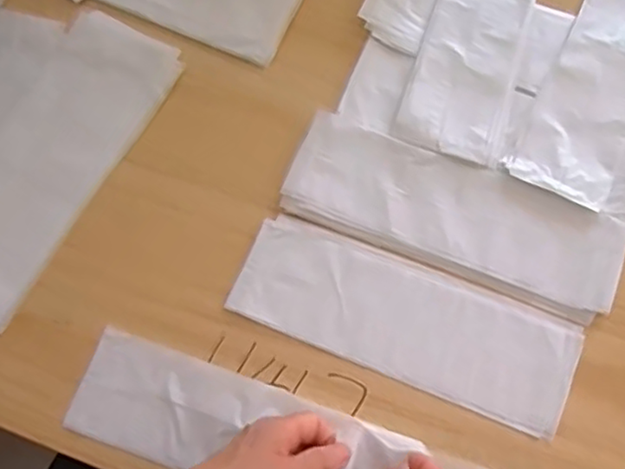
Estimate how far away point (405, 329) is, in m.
0.487
